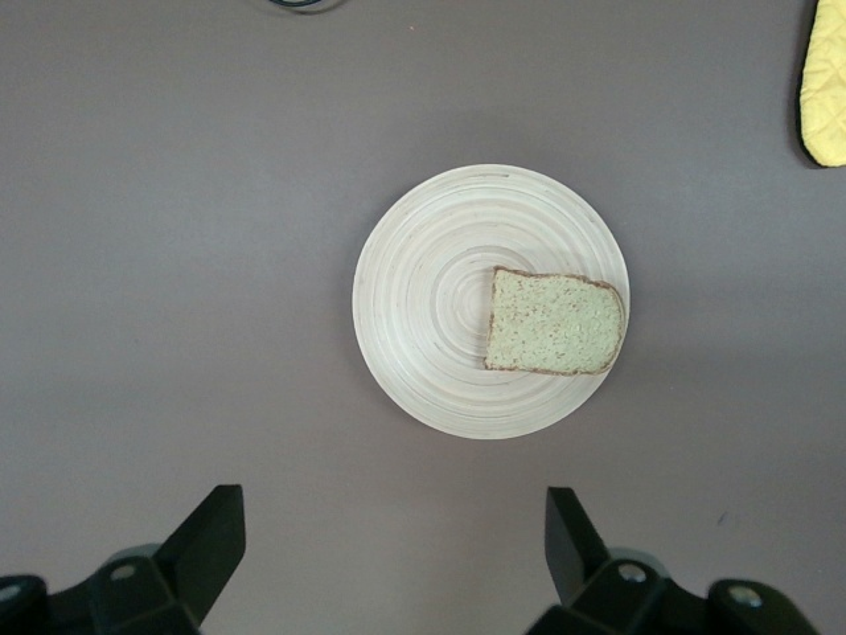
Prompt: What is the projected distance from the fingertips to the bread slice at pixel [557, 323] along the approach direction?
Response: 0.400 m

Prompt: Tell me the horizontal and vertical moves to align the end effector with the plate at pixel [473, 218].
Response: 0.061 m to the right / 0.142 m up

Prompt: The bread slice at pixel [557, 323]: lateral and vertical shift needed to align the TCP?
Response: 0.151 m to the right / 0.027 m up

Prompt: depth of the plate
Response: 0.568 m

